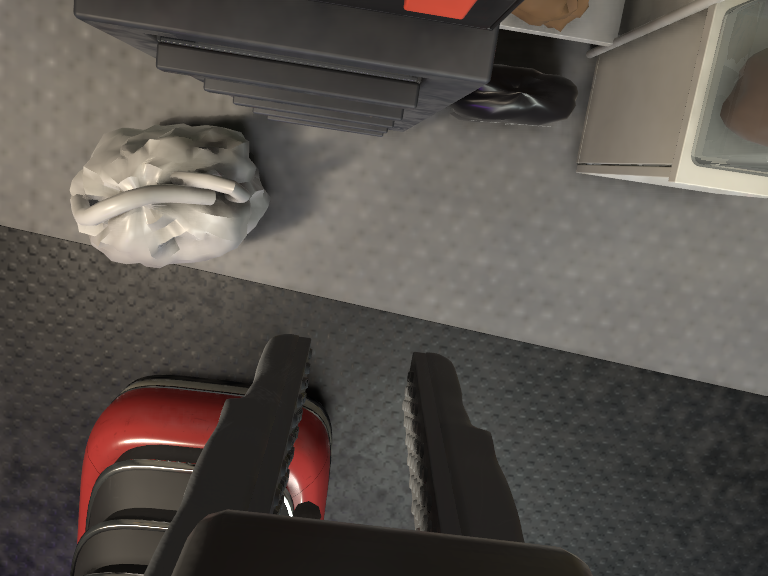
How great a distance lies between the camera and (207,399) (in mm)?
1183

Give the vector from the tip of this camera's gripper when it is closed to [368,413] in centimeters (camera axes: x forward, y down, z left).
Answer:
(117.8, 24.9, 2.7)

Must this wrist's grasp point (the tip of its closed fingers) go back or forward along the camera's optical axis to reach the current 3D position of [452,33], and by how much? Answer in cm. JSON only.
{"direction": "forward", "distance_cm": 27.1}

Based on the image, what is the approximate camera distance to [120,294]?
1268 mm

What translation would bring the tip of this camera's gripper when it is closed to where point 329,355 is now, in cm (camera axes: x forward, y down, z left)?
(114.8, 12.0, 10.8)

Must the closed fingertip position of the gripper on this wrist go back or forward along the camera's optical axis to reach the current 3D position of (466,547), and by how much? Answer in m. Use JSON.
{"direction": "back", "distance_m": 0.120}

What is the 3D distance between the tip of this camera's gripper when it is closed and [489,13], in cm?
30.7

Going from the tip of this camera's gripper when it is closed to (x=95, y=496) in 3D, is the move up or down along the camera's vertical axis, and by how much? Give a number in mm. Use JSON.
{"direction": "down", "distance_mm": 334}

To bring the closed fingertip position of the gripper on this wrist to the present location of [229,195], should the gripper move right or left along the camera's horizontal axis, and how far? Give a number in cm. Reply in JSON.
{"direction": "left", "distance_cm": 23.4}

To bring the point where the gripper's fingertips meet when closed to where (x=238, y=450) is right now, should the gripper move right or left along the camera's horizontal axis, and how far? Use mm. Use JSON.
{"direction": "left", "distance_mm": 19}

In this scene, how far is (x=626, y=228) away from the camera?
129.1 centimetres

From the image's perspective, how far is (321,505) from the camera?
1167 mm

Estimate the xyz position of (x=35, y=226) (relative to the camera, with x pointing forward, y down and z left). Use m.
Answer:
(1.236, -0.122, 0.693)

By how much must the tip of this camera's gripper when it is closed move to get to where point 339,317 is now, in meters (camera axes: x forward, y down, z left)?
(1.132, 0.039, 0.086)

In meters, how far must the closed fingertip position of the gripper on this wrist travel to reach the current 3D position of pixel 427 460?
0.051

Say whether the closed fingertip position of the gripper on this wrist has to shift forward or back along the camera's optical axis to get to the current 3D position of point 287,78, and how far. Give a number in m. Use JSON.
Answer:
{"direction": "forward", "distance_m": 0.304}

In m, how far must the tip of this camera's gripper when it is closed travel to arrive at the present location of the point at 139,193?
0.769

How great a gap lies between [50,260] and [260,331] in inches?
17.31

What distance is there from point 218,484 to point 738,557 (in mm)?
1717

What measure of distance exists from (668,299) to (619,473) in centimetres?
40.8
